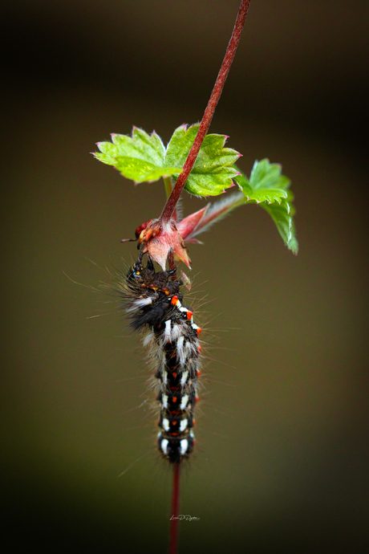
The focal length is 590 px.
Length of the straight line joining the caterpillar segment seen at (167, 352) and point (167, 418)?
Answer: 0.6 inches
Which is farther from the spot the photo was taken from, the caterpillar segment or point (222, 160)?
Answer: The caterpillar segment
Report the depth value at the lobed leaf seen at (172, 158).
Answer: 3.0 inches
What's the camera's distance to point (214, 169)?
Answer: 3.0 inches
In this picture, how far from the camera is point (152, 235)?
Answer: 2.9 inches
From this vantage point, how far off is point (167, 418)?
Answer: 4.2 inches
